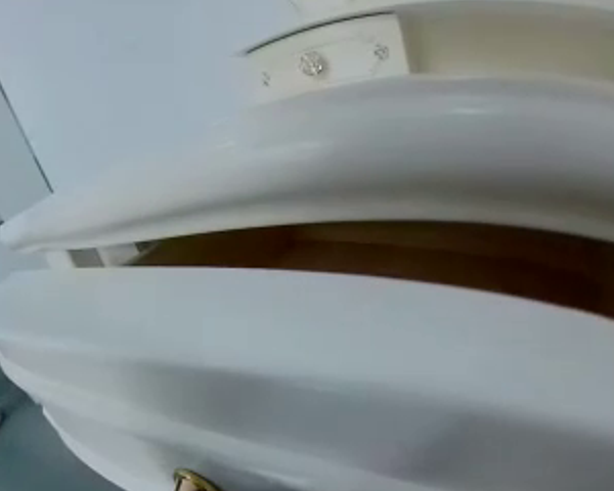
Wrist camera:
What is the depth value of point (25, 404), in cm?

85.1 cm

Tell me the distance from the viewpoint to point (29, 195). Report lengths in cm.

95.4 cm

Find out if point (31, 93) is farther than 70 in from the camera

no

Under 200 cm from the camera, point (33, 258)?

yes

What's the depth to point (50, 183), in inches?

40.3 in

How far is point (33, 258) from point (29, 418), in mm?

722 mm

